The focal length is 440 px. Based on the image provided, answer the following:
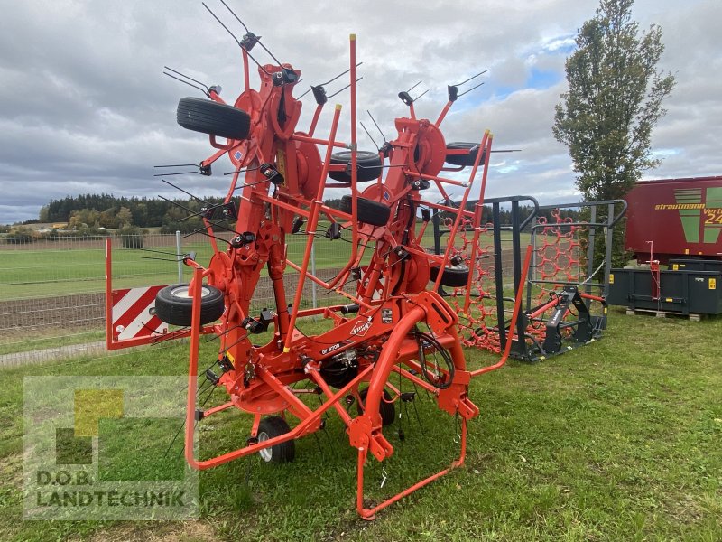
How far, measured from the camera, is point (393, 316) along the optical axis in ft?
12.1

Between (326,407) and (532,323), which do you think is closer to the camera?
(326,407)

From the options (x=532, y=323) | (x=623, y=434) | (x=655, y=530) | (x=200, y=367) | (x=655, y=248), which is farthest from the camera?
(x=655, y=248)

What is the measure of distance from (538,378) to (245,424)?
3608mm

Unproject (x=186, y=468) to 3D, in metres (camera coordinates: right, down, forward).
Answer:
(-1.38, 1.56, 3.50)

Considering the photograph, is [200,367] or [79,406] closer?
[79,406]

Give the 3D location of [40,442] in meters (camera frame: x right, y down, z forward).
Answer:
(-2.84, 1.52, 3.92)

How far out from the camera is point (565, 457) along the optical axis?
3.60m

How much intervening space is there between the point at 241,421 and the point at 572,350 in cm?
511

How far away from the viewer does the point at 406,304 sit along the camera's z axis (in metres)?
3.63

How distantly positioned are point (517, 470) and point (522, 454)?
255mm

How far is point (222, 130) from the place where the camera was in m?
2.98

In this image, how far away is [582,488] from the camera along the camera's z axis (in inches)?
125

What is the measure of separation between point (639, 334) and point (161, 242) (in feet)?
28.2

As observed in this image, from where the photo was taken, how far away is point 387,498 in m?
3.11

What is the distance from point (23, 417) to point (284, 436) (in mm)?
3215

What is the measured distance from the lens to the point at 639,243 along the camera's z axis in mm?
12016

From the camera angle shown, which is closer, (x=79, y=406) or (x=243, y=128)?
(x=243, y=128)

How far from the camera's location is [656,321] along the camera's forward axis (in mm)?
8961

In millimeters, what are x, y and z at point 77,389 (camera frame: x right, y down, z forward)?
(-3344, 1398, 5207)

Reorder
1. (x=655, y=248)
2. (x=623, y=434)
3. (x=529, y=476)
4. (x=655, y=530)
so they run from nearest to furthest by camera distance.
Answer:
(x=655, y=530) < (x=529, y=476) < (x=623, y=434) < (x=655, y=248)

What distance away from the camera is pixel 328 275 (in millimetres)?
11484

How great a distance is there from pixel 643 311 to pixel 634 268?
0.94m
